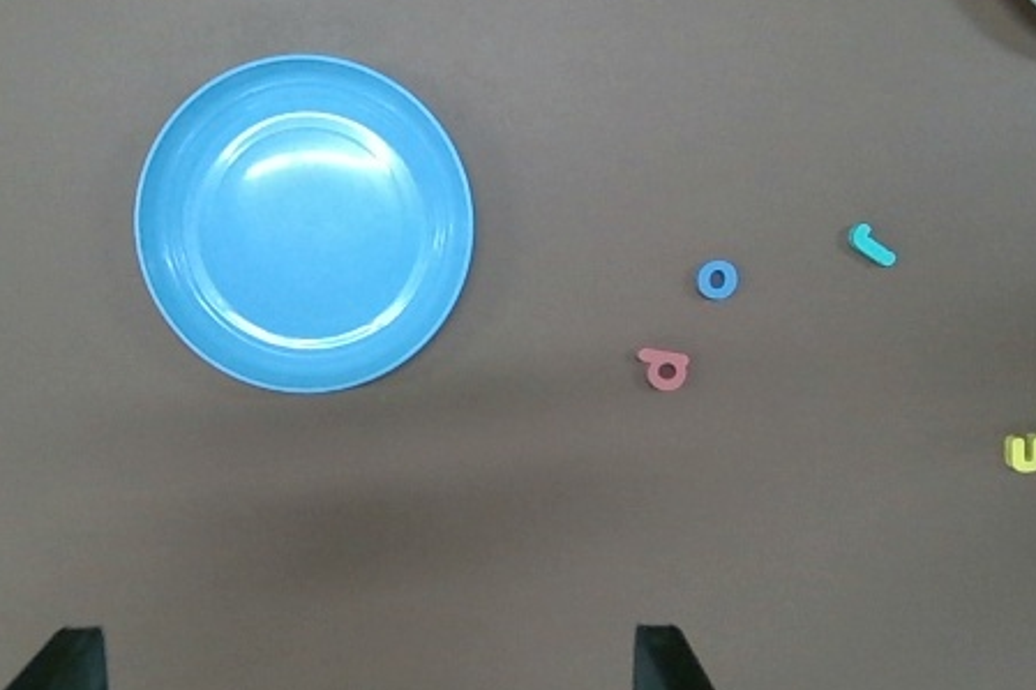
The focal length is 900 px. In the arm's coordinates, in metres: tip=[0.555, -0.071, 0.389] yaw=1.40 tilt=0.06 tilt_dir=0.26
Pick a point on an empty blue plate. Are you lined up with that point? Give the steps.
Empty blue plate: at (301, 225)
Where the gripper would land: (396, 318)
Offset right in the picture: about -0.057 m
Offset up in the picture: about 0.057 m
Picture right, in the arm's axes = (cos(yaw), sin(yaw)) = (cos(1.40), sin(1.40)) = (0.170, 0.985)
Picture up, in the arm's axes = (-sin(yaw), cos(yaw)) = (-0.985, 0.170)
Move = offset right * picture right + offset up * picture up = -0.057 * (0.170, 0.985) + 0.057 * (-0.985, 0.170) = (-0.066, -0.046) m
Goal = tip + move = (0.555, -0.071) + (-0.066, -0.046) = (0.489, -0.117) m
Distance to move = sqrt((-0.066)^2 + (-0.046)^2) = 0.080 m
Lined up (within 0.02 m)? 0.080 >= 0.02, so no
